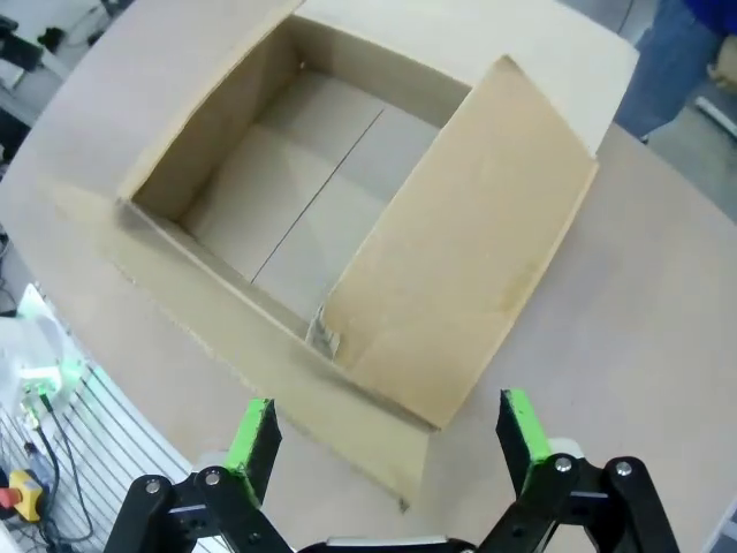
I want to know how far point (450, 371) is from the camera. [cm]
27.2

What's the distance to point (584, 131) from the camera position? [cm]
29.6

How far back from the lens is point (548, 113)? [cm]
27.0

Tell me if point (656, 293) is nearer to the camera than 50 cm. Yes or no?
yes

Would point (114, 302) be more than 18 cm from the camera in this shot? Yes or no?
yes

